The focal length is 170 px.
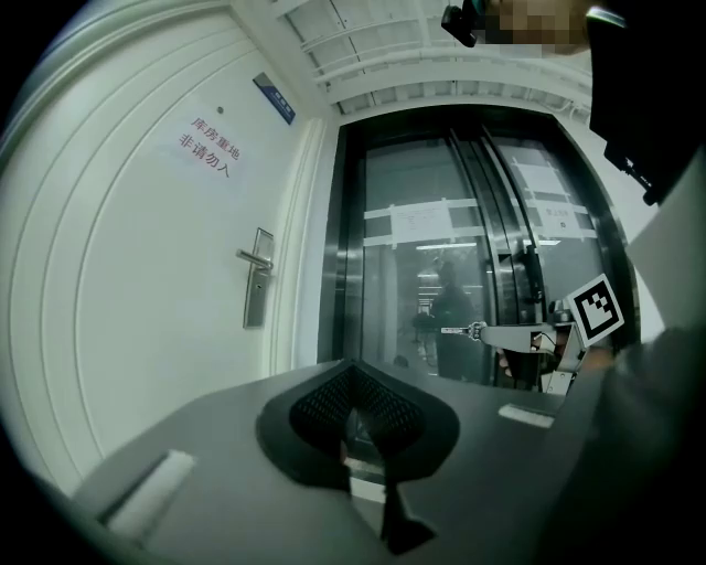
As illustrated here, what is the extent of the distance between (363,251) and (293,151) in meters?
0.621

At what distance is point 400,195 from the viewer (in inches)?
35.99

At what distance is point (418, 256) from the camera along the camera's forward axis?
2.635 feet

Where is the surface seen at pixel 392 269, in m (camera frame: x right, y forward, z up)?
(0.208, 0.843, 0.043)

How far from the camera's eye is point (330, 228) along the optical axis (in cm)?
87.6

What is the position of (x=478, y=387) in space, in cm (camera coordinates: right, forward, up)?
(6.0, 5.9, -5.2)

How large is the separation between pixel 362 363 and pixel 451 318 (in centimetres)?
74.3

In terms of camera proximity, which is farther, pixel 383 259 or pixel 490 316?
pixel 383 259

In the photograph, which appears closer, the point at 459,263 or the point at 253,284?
the point at 253,284

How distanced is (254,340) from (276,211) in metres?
0.473

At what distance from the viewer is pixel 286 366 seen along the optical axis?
0.534 m

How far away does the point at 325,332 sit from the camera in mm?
755

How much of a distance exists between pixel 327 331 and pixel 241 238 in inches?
20.90

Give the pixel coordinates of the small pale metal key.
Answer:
(463, 330)

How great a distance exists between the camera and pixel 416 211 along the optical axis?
85.7 cm

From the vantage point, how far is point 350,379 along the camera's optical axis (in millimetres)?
96

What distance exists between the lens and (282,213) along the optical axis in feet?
1.987

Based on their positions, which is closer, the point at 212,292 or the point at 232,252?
the point at 212,292
